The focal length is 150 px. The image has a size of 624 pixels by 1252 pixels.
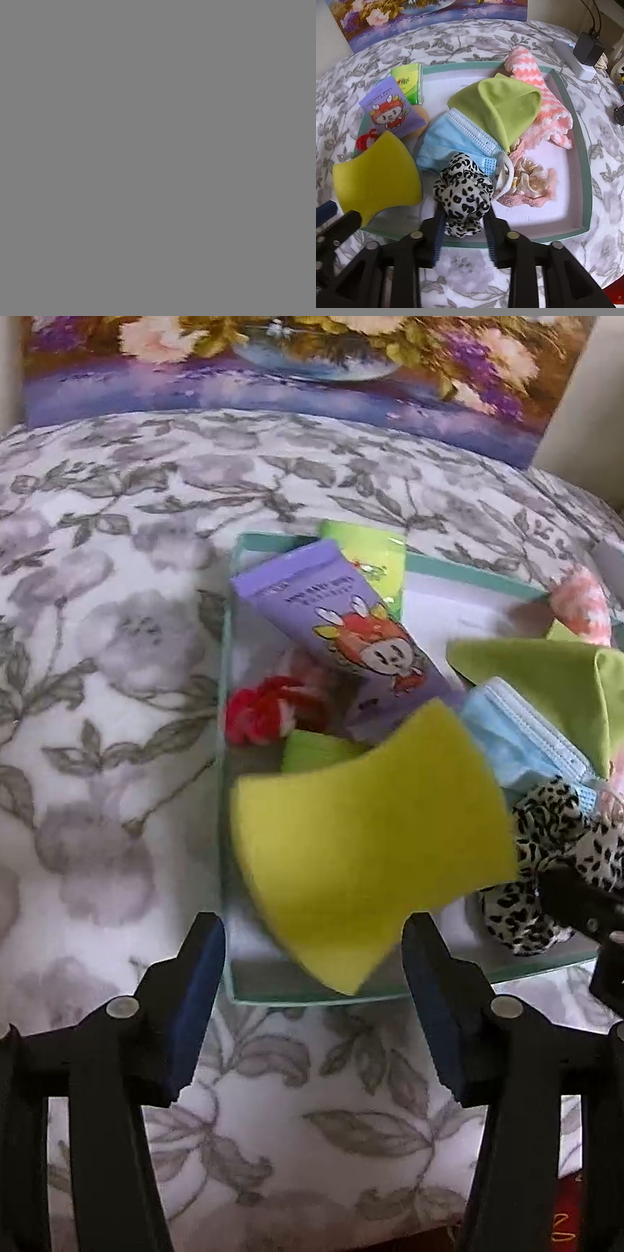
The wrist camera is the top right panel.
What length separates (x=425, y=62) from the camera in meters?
0.244

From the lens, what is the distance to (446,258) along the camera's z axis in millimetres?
140

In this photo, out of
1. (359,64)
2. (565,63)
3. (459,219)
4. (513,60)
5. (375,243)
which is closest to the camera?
(375,243)

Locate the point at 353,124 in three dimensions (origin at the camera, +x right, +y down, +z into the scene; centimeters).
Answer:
(-21.2, -5.9, 21.4)

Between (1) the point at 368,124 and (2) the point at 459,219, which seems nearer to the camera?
(2) the point at 459,219

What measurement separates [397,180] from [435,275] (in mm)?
125

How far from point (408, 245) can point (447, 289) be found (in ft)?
0.427

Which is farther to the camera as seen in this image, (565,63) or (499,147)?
(565,63)

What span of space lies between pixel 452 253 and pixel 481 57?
12.18 inches

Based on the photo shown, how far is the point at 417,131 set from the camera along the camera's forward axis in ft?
0.593

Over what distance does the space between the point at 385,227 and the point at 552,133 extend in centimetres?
22.6

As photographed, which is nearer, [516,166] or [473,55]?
[516,166]

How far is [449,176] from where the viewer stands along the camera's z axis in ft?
0.392

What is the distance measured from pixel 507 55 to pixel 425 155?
0.240 m

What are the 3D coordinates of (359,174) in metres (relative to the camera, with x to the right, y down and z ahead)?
(-0.107, 0.018, 0.115)

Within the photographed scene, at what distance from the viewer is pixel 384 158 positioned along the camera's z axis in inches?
4.72

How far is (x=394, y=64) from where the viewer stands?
25.7 centimetres

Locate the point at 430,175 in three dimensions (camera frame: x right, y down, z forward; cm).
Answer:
(-4.6, 2.5, 17.1)

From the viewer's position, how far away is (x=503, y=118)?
135mm

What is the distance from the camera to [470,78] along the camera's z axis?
21.5 cm

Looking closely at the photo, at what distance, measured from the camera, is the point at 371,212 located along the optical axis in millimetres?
112

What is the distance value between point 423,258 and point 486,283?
12.5 centimetres

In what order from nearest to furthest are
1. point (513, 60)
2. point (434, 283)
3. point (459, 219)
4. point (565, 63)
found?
1. point (459, 219)
2. point (434, 283)
3. point (513, 60)
4. point (565, 63)
